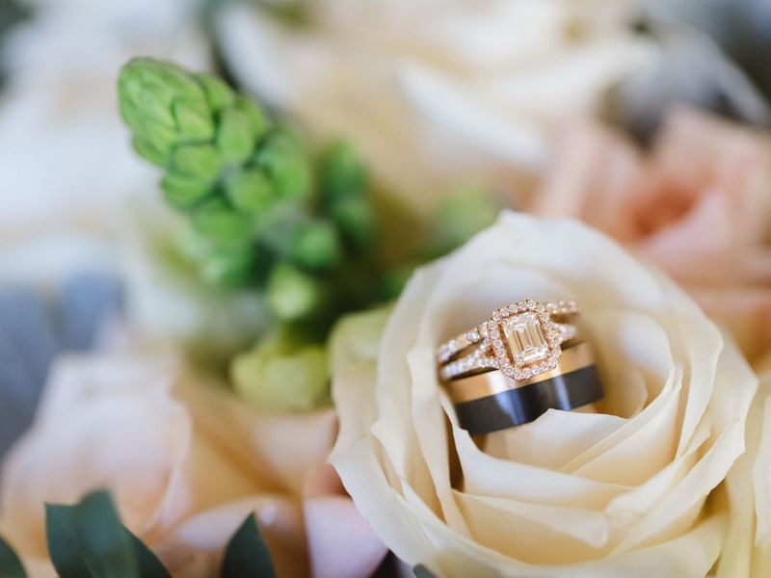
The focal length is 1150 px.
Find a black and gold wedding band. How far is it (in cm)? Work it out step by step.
Location: (525, 396)
Edges: (456, 411), (597, 375)
Apparent span = √((597 - 456)² + (411 - 375)²) = 146 px
True span ≈ 2.0 cm
Depth = focal length · true span / apparent span = 1150 · 2.0 / 146 = 15.8 cm
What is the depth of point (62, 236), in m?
0.234
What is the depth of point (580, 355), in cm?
16.0
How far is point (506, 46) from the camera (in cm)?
22.9
